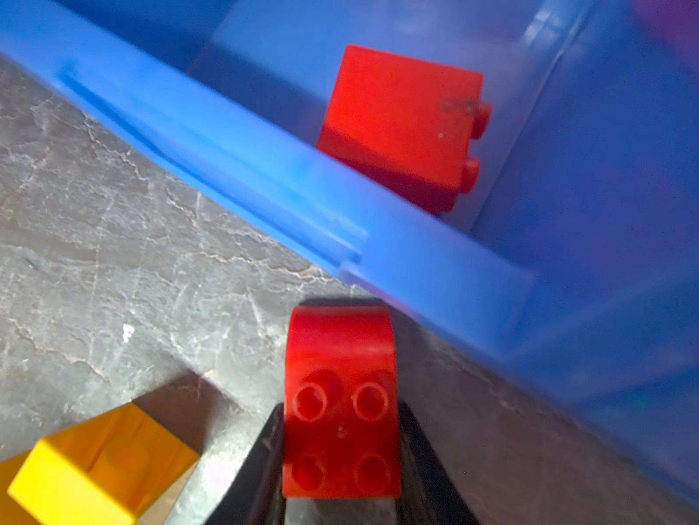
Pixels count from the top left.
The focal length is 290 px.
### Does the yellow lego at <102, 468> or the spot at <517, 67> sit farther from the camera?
My answer is the spot at <517, 67>.

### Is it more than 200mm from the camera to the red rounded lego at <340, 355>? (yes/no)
no

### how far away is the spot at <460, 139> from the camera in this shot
Around 7.6cm.

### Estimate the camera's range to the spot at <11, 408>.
Looks like 10.1cm.

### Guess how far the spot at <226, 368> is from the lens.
It's about 10.3cm away.

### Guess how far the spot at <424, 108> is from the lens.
It's about 7.8cm away.

